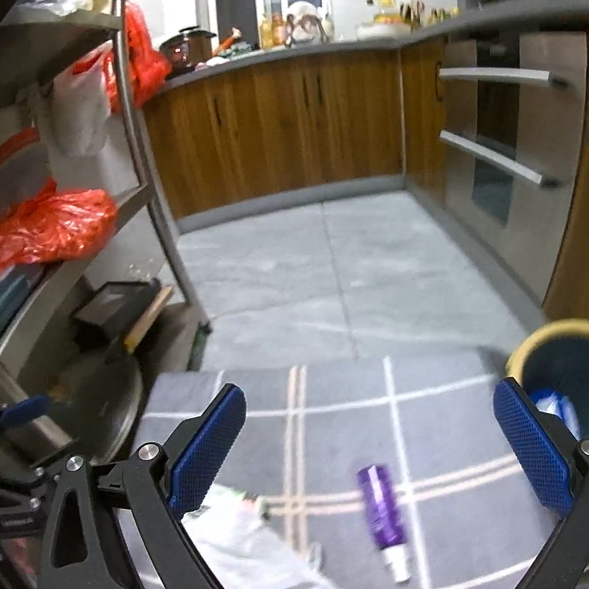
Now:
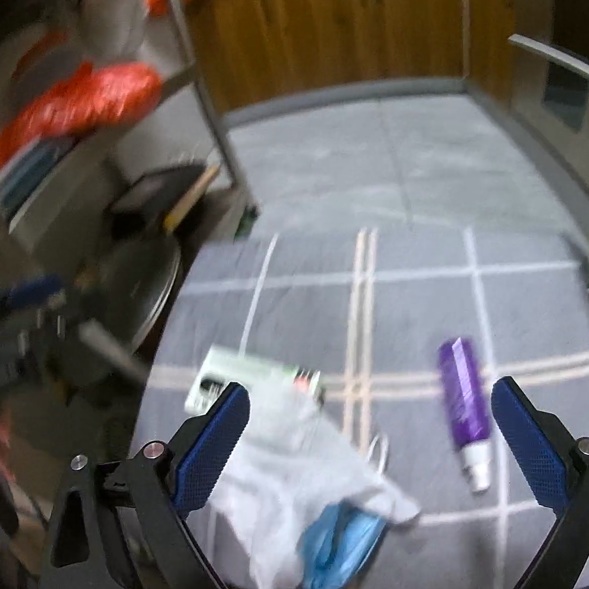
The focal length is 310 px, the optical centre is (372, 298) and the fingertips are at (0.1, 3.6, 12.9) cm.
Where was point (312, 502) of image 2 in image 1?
out of view
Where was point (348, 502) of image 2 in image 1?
out of view
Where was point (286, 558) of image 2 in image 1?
out of view
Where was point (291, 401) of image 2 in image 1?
[241, 517]
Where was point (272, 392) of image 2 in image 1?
[226, 510]
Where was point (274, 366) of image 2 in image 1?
[225, 490]
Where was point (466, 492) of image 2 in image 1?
[391, 583]
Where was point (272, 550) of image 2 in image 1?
out of view
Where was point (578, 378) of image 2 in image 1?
[489, 483]
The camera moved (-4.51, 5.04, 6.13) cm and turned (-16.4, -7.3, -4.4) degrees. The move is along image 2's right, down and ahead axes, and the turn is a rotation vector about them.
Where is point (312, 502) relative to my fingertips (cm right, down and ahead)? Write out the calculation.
Match in image 1: out of view, so can't triangulate
Depth ≈ 17.6 cm
Right of the camera ≈ -4.1 cm
Down from the camera ≈ 14.0 cm
Offset = (right, down, depth) - fingertips = (-4.1, 14.0, 17.6) - (0.1, 3.6, 12.9) = (-4.2, 10.4, 4.7) cm
Would the fingertips close on that exact spot? no
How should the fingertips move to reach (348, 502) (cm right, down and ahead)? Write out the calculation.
Match in image 1: out of view, so can't triangulate
Depth ≈ 17.2 cm
Right of the camera ≈ -1.6 cm
Down from the camera ≈ 13.5 cm
Offset = (right, down, depth) - fingertips = (-1.6, 13.5, 17.2) - (0.1, 3.6, 12.9) = (-1.7, 9.9, 4.3) cm
Would the fingertips close on that exact spot? no
